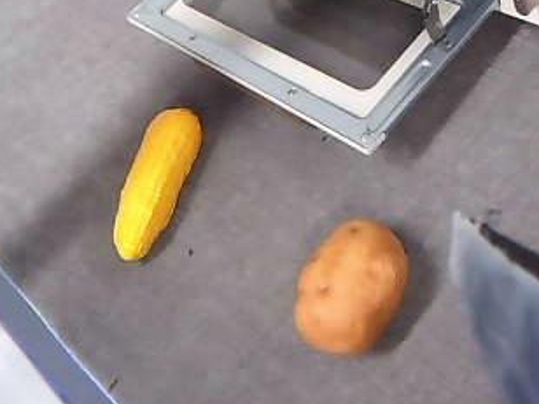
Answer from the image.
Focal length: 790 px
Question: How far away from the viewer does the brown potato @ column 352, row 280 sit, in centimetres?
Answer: approx. 50.1 cm

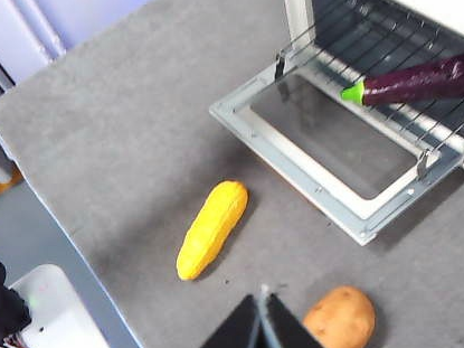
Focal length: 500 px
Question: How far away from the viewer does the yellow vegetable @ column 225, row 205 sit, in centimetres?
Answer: approx. 59.6 cm

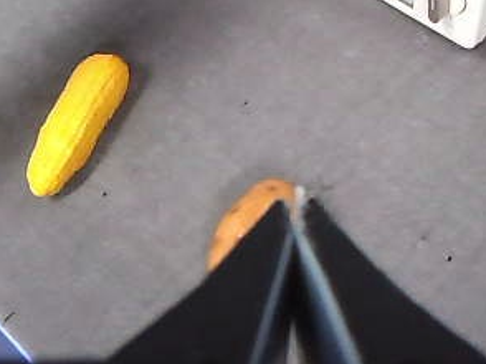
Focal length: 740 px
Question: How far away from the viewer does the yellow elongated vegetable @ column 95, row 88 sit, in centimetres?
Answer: approx. 62.0 cm

